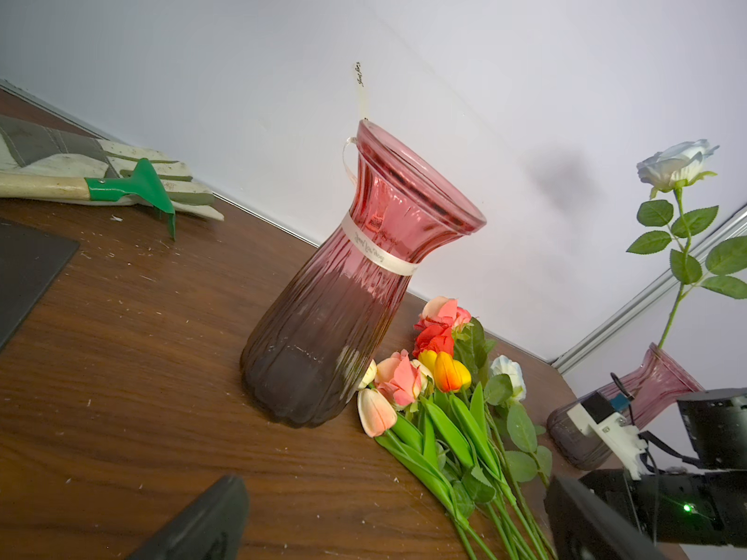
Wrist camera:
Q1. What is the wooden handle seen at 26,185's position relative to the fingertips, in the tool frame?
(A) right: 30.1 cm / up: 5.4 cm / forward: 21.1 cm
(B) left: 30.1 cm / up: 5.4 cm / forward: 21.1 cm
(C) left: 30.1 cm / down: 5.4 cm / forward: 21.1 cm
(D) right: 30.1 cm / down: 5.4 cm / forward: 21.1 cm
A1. (B)

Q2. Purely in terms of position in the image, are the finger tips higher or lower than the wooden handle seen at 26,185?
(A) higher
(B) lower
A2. (B)

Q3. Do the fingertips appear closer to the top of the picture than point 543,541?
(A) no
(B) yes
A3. (B)

